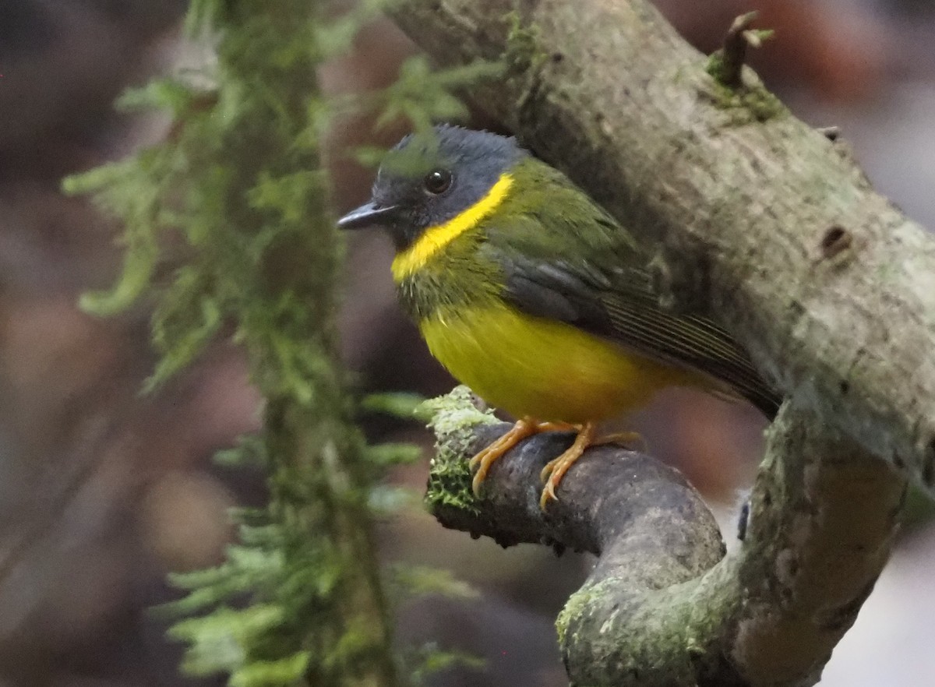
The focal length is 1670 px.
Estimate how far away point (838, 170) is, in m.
0.235
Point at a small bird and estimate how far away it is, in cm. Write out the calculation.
Location: (536, 293)
Endpoints: (382, 165), (771, 416)
Apparent size = sqrt((771 - 382)**2 + (416 - 165)**2) = 463 px
Actual size ~ 10.2 cm
Depth = focal length * actual size / apparent size = 1670 * 10.2 / 463 = 36.8 cm
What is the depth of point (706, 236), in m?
0.238
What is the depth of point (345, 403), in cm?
21.8
